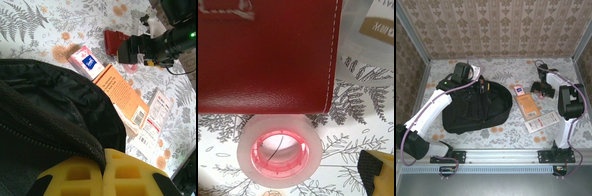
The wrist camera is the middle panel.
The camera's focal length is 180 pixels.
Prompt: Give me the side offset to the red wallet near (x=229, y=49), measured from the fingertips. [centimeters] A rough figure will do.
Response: 2 cm left

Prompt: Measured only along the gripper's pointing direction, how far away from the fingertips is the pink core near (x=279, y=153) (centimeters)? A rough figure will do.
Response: About 2 cm

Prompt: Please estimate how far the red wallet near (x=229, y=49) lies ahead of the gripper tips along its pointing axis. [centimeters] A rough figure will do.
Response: About 1 cm

